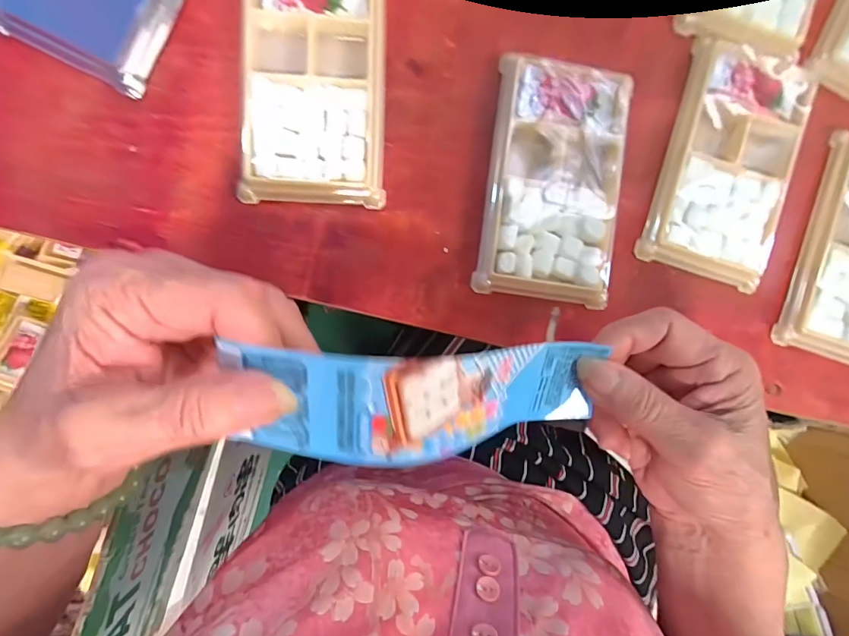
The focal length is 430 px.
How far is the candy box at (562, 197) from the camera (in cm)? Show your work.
Edges: (569, 63), (537, 298)
Real span: about 14.0 cm
Span in the image = sqrt((569 - 537)^2 + (298 - 63)^2) = 237 px
Distance = focal length * real span / span in the image = 430 * 14.0 / 237 = 25.4 cm
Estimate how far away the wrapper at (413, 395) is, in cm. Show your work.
Edges: (216, 351), (610, 353)
Real span: about 14.6 cm
Span in the image = sqrt((610 - 216)^2 + (353 - 351)^2) = 394 px
Distance = focal length * real span / span in the image = 430 * 14.6 / 394 = 15.9 cm
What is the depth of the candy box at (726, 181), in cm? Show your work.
Edges: (759, 52), (695, 274)
Real span: about 14.0 cm
Span in the image = sqrt((759 - 695)^2 + (274 - 52)^2) = 231 px
Distance = focal length * real span / span in the image = 430 * 14.0 / 231 = 26.1 cm
